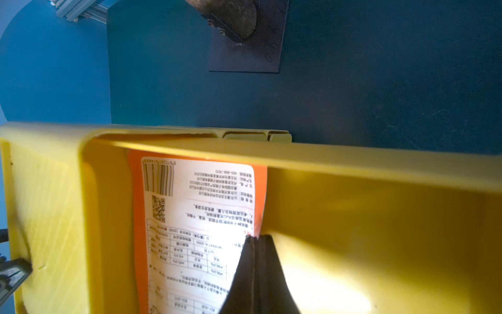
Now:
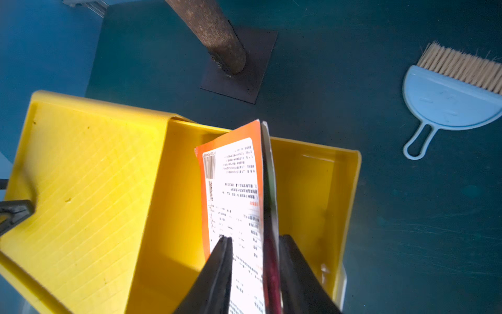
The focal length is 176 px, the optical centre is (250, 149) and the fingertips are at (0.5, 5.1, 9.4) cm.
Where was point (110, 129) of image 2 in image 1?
[47, 168]
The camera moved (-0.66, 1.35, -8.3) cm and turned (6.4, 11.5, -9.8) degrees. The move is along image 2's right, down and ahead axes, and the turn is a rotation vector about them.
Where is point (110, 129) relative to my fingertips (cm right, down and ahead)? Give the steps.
In image 1: (47, 168)
Lens distortion: small
Corrected for the turn = (47, 168) rotated by (-6.4, -11.5, 9.8) degrees = (-67, 147)
Parallax in x = -67 - 110 = -177 px
Pixels from centre = -67 - 250 = -317 px
Depth = (focal length × move right - pixels from centre × move ahead) / parallax = (176 × (-0.66) - (-317) × (-8.3)) / (-177) = (-116.16 - 2631.1) / (-177) = -2747.26 / (-177) = 15.5 cm
Right of the camera ≈ -12.3 cm
Down from the camera ≈ -1.6 cm
From the fingertips = (right, down, depth) - fingertips = (-12.3, -1.6, 15.5) - (0.5, 5.1, 9.4) = (-12.8, -6.7, 6.1) cm
Between the fingers? no
